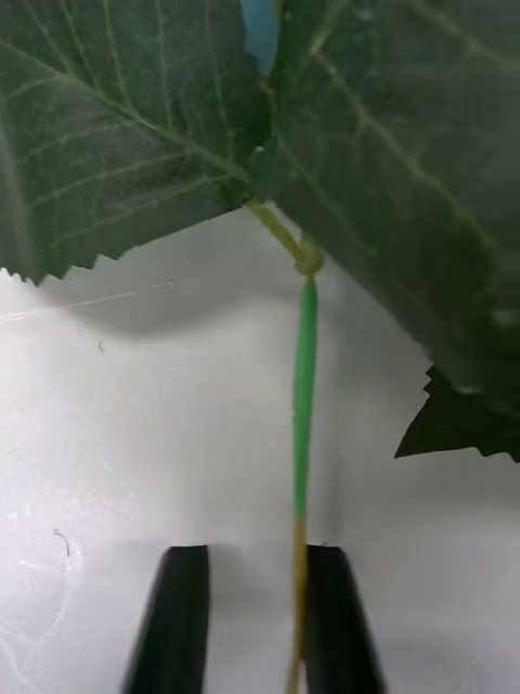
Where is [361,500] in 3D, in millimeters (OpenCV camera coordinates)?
(27, 41, 112)

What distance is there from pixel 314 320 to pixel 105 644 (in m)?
0.102

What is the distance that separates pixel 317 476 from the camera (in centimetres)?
11.2

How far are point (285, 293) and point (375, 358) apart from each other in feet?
0.095

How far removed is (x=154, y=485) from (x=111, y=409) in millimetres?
23

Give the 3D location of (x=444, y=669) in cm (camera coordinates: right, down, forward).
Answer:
(5.1, 8.7, 11.3)

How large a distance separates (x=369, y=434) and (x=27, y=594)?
9.9 centimetres

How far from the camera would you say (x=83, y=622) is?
0.111 meters

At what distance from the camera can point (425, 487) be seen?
0.369 feet

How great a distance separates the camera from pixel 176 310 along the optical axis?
0.110 metres

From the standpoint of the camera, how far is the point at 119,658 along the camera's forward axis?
0.365 ft

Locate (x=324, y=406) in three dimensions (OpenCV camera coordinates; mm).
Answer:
(17, 15, 111)

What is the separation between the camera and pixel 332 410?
0.111 m

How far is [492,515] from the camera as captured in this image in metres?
0.113

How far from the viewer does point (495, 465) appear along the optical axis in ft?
0.369

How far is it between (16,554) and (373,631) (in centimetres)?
9.7

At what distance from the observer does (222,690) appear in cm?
11.2

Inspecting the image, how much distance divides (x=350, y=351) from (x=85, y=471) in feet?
0.249
